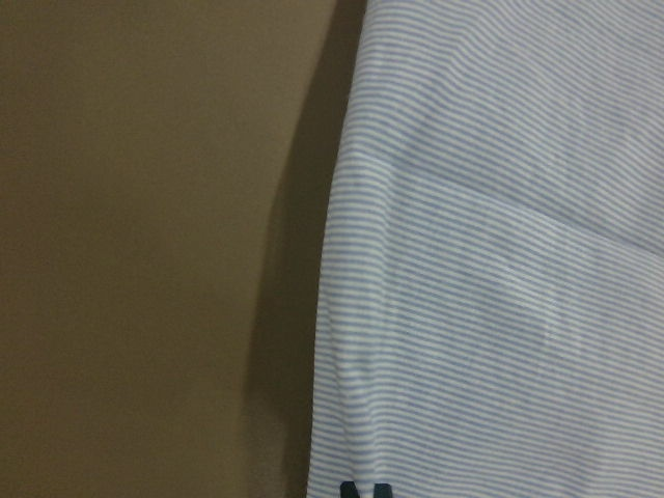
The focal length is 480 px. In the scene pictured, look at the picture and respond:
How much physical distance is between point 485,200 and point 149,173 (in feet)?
0.386

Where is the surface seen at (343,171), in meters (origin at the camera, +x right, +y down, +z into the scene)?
(0.004, -0.026, 0.157)

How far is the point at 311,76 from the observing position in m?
0.175

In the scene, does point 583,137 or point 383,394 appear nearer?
point 383,394

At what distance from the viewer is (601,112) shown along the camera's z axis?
0.195m

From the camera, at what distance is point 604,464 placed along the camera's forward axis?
19.2 centimetres

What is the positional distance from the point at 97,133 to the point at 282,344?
9.4cm

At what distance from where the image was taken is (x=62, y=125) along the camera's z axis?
15.6cm

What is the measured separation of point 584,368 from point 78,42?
0.216m

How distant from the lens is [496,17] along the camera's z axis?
0.584 feet

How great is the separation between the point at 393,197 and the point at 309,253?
0.119ft

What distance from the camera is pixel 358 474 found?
152mm

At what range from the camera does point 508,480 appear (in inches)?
7.14

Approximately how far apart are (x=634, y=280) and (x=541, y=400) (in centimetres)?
6.5

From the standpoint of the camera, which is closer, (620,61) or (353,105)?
(353,105)

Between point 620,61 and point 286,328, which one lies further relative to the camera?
point 620,61

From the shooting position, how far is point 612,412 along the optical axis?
0.192 m

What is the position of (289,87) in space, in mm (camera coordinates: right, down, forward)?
(-15, -59, 173)

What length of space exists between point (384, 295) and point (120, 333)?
0.290 ft

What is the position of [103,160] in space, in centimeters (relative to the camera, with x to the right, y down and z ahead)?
(-7.6, -3.0, 15.9)

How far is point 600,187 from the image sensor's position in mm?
190
